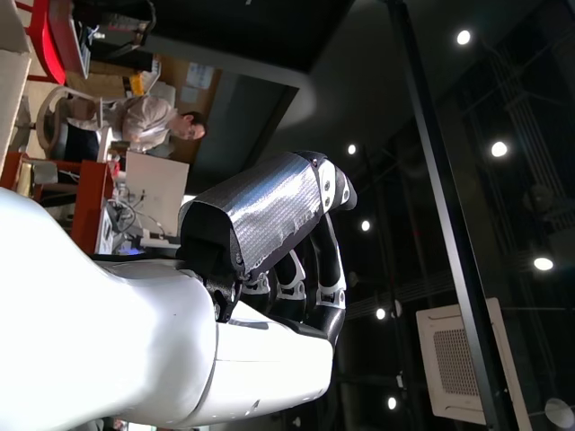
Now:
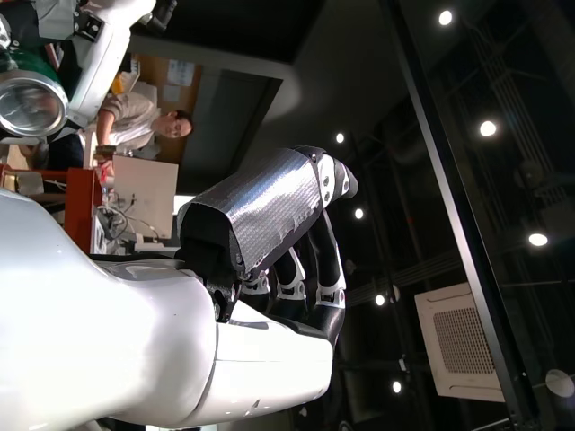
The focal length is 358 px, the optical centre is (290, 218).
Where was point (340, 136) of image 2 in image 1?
[352, 147]
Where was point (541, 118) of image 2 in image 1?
[555, 143]
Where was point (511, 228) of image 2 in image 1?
[518, 250]
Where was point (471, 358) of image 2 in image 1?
[469, 380]
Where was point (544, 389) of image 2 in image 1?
[542, 417]
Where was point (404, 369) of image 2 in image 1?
[401, 386]
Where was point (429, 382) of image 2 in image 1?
[426, 401]
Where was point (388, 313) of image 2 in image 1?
[389, 328]
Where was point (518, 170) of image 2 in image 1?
[529, 193]
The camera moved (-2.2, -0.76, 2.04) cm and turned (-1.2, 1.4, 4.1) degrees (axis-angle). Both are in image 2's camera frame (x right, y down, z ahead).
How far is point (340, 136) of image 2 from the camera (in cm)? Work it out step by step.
Same point in image 1: (352, 147)
Lens distortion: small
Corrected for the turn = (352, 147) rotated by (1.2, -1.4, -4.1) degrees = (338, 136)
Parallax in x = 338 − 340 = -2 px, too small to triangulate
Estimated depth ≈ 464.9 cm
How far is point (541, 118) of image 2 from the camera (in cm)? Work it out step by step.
Same point in image 1: (555, 143)
Lens distortion: small
Corrected for the turn = (555, 143) rotated by (1.2, -1.4, -4.1) degrees = (537, 118)
Parallax in x = 537 − 541 = -4 px, too small to triangulate
Estimated depth ≈ 273.1 cm
